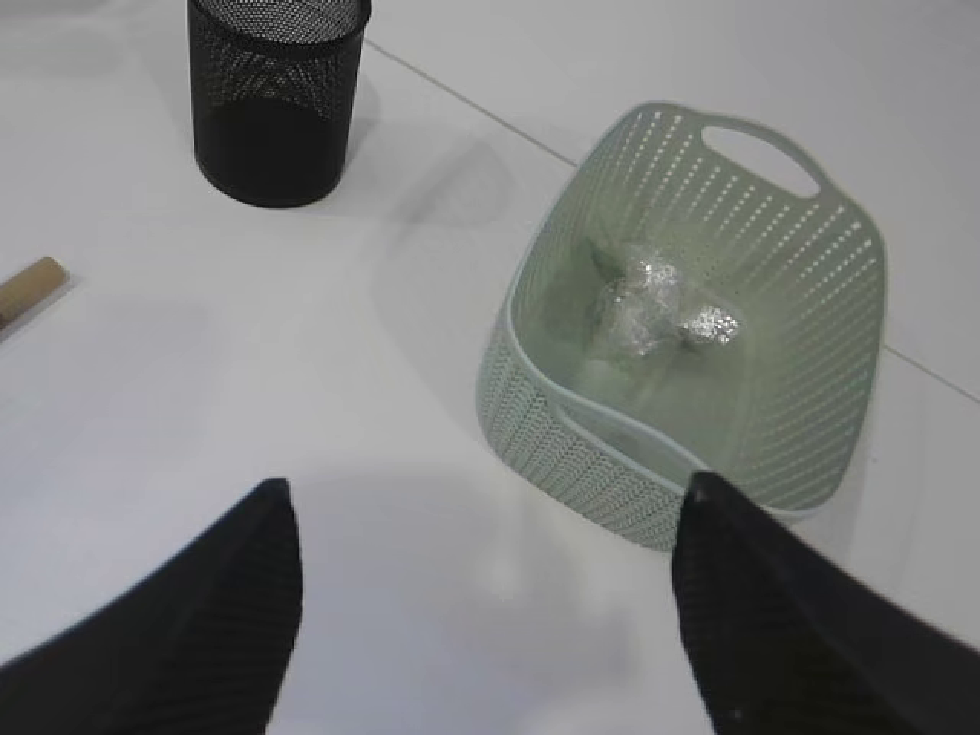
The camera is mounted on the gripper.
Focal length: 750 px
Would turning the camera right swing it toward or away from the pen holder seen at (277,94)?
away from
A card covers exactly one half of the image, right or left. Which half must it be if the part of the basket seen at (826,397) is hidden?
right
